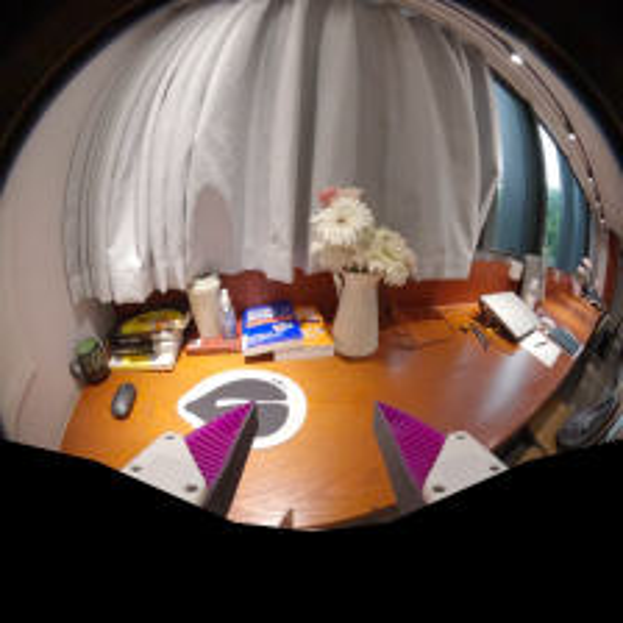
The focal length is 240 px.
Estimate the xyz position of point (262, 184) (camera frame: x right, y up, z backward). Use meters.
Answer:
(-0.126, 0.324, -0.559)

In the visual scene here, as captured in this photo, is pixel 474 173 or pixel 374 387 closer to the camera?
pixel 374 387

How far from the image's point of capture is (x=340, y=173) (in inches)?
20.46

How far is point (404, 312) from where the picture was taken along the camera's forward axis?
833 mm

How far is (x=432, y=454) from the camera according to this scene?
83 mm

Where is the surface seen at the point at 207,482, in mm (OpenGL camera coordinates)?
(-40, -65, -68)

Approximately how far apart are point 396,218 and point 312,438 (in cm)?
61.1

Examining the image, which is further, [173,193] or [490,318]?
[490,318]

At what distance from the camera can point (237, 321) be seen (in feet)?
2.30

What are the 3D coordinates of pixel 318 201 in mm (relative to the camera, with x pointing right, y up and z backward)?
(15, 258, -537)

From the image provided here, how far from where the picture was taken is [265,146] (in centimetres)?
51.2

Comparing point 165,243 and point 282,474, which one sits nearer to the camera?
point 282,474

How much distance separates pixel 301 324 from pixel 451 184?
63.5 cm

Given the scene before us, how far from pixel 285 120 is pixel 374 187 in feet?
1.14

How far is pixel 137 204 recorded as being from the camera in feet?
1.20

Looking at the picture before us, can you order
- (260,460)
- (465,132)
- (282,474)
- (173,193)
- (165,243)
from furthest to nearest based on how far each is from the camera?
(465,132), (165,243), (173,193), (260,460), (282,474)

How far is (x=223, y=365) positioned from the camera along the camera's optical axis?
1.824ft

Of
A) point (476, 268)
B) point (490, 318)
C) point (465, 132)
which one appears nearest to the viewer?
point (465, 132)

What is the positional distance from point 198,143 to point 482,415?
84.3 centimetres

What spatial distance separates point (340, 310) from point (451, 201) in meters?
0.49

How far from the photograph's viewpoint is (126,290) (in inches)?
15.92

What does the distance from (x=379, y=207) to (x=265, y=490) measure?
0.76m

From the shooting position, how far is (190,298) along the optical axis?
1.837 feet
